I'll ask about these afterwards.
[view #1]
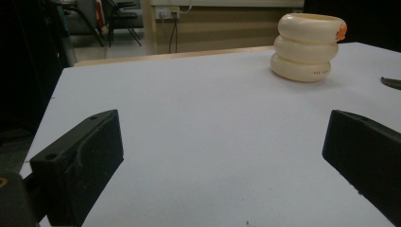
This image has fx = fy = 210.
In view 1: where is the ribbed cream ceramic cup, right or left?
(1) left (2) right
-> 2
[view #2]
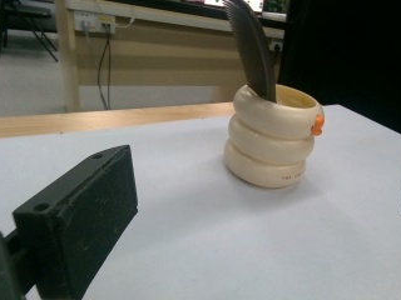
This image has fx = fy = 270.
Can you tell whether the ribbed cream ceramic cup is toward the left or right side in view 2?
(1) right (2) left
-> 1
